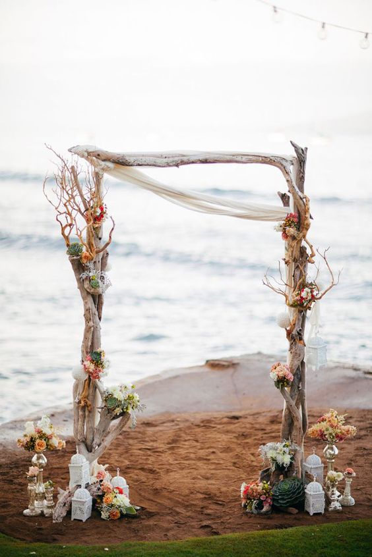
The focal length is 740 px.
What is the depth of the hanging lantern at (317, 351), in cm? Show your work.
Edges: (316, 335), (316, 370)
Real span: about 31.3 cm
Span in the image = 370 - 335 = 35 px
Depth = focal length * real span / span in the image = 740 * 31.3 / 35 = 661.8 cm
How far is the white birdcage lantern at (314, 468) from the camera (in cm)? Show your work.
Edges: (313, 447), (322, 485)
Real span: about 35.0 cm
Span in the image = sqrt((322 - 313)^2 + (485 - 447)^2) = 39 px
Depth = focal length * real span / span in the image = 740 * 35.0 / 39 = 664.1 cm
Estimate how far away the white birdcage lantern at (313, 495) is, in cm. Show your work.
Edges: (314, 475), (314, 514)
Real span: about 34.3 cm
Span in the image = 514 - 475 = 39 px
Depth = focal length * real span / span in the image = 740 * 34.3 / 39 = 650.8 cm
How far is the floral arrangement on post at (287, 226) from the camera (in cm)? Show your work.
Edges: (298, 217), (281, 236)
Real span: about 22.5 cm
Span in the image = sqrt((298 - 281)^2 + (236 - 217)^2) = 25 px
Depth = focal length * real span / span in the image = 740 * 22.5 / 25 = 666.0 cm
